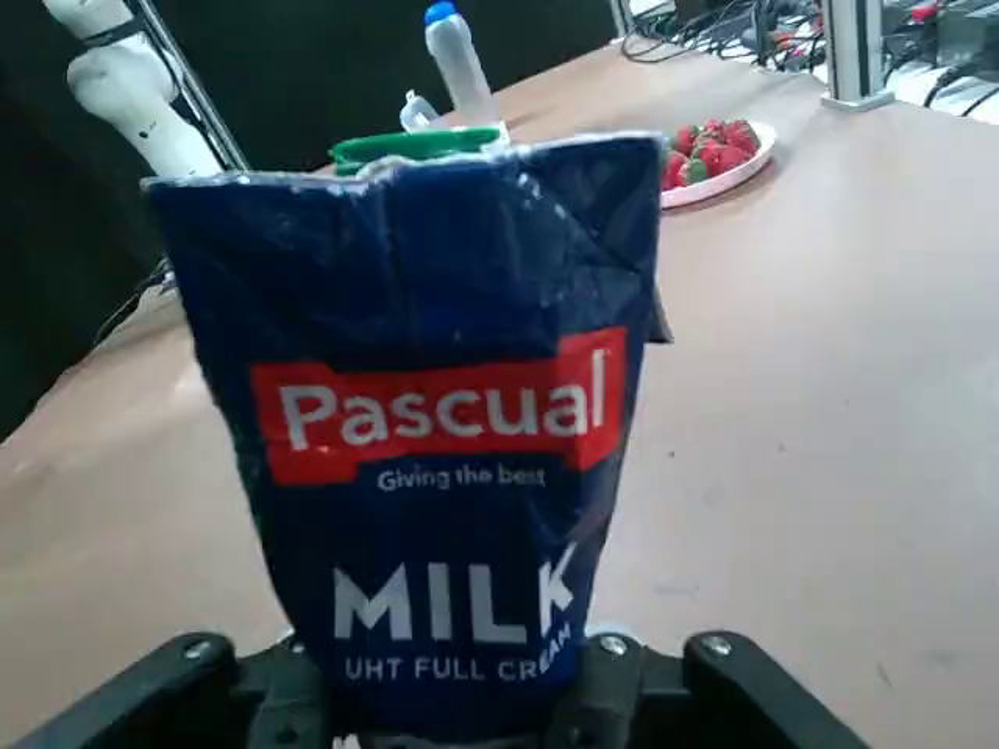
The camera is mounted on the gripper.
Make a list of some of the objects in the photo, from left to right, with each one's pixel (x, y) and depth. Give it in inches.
green container: [350, 156], 3.7 in
clear bottle with blue cap: [448, 36], 44.4 in
red strawberry: [686, 138], 26.3 in
red strawberry: [693, 170], 23.5 in
white plate: [714, 186], 22.8 in
red strawberry: [714, 127], 26.0 in
red strawberry: [729, 156], 23.3 in
red strawberry: [737, 133], 24.4 in

